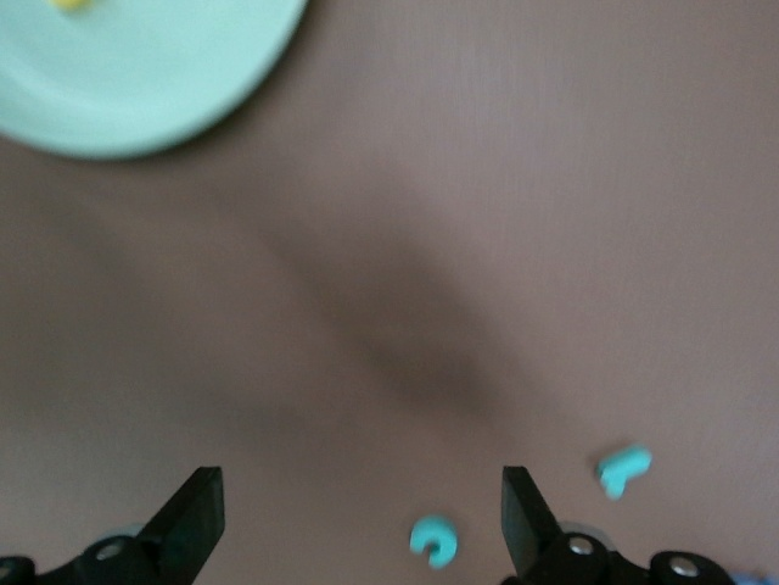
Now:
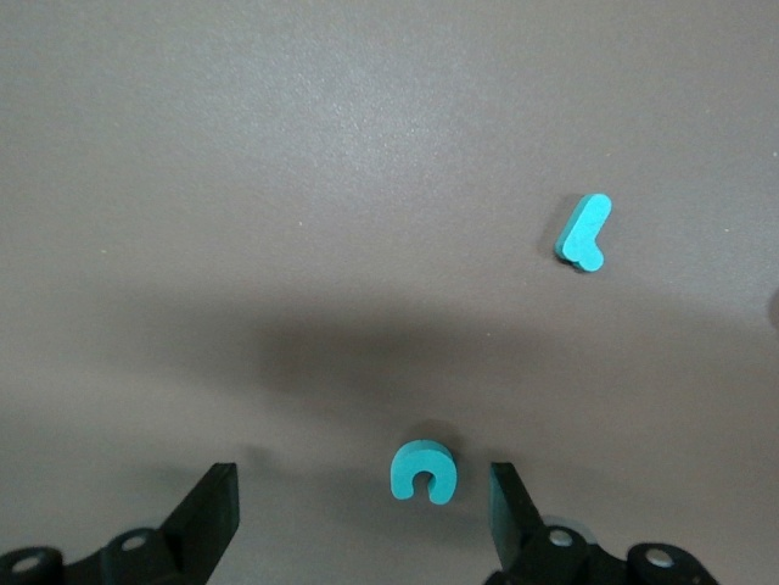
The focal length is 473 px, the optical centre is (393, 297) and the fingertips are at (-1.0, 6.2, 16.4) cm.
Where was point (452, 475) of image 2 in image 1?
[453, 548]
